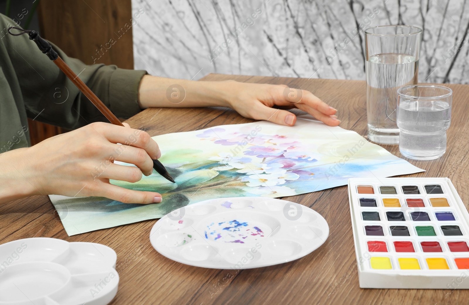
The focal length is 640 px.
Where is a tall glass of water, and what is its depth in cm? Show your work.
Pixel: (388, 76)
Edges: (378, 142), (397, 25)
Size in the image = √((397 − 378)² + (142 − 25)²) = 119 px
Actual size ≈ 14.7 cm
Depth = focal length × actual size / size in the image = 640 × 14.7 / 119 = 79.1 cm
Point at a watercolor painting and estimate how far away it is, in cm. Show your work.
Pixel: (238, 169)
Edges: (52, 203), (418, 169)
Size in the image = √((418 − 52)² + (203 − 169)²) = 368 px
Actual size ≈ 42.0 cm
Depth = focal length × actual size / size in the image = 640 × 42.0 / 368 = 73.0 cm
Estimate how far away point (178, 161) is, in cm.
75.9
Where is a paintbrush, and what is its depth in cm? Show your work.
Pixel: (82, 87)
Edges: (15, 27), (174, 181)
Size in the image = √((174 − 15)² + (181 − 27)²) = 221 px
Actual size ≈ 23.2 cm
Depth = focal length × actual size / size in the image = 640 × 23.2 / 221 = 67.2 cm
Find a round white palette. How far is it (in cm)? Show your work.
Pixel: (239, 232)
Edges: (149, 236), (328, 229)
Size in the image = √((328 − 149)² + (236 − 229)²) = 179 px
Actual size ≈ 16.6 cm
Depth = focal length × actual size / size in the image = 640 × 16.6 / 179 = 59.4 cm
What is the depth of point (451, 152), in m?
0.755
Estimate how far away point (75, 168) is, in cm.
65.9
